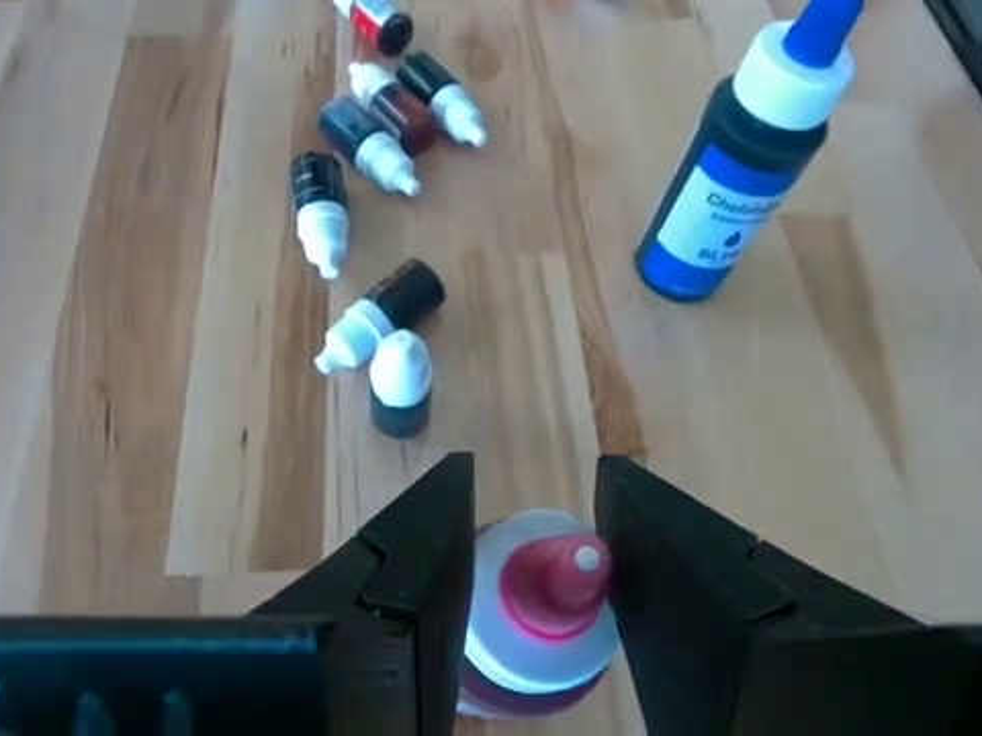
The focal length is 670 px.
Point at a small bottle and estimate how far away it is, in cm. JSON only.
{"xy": [760, 135], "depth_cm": 18.4}
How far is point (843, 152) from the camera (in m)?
0.30
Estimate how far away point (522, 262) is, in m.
0.25
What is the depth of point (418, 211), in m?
0.26
